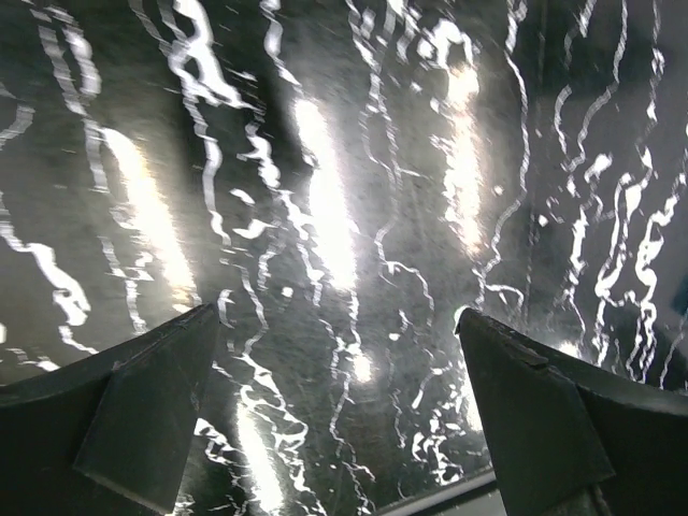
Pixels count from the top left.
Q: Is pixel (531,374) at less than 8in from the camera? Return a boolean.
A: true
Q: Compute the norm of the vector from pixel (46,498) to pixel (344,476). I need it in inches. Roughly is fine. Tell me briefly.
A: Roughly 13in in a straight line.
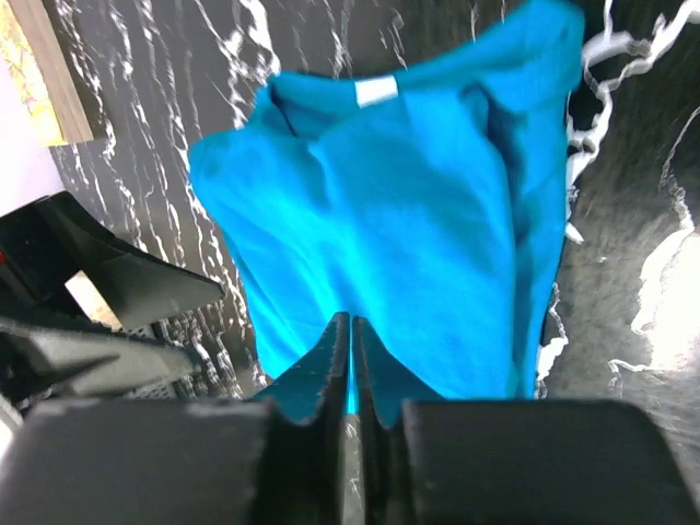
Q: Is pixel (428,165) at less than 4in from the camera? Return a boolean.
A: false
Q: Compute the norm of the vector from pixel (428,165) to pixel (335,82). I need it in inches. Roughly is fine. Tell me briefly.
A: Roughly 3in in a straight line.
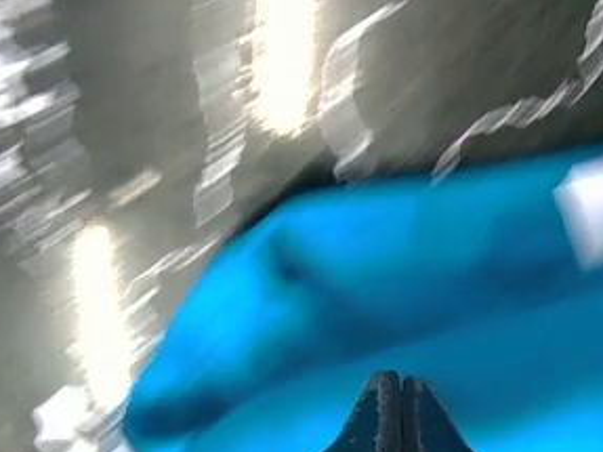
Q: Is pixel (122,192) at less than 4.8in from the camera? Return a boolean.
A: false
Q: Compute the norm of the vector from pixel (36,97) to pixel (326,22). I need it in inches. Roughly is fine. Tell me briefly.
A: Roughly 3in in a straight line.
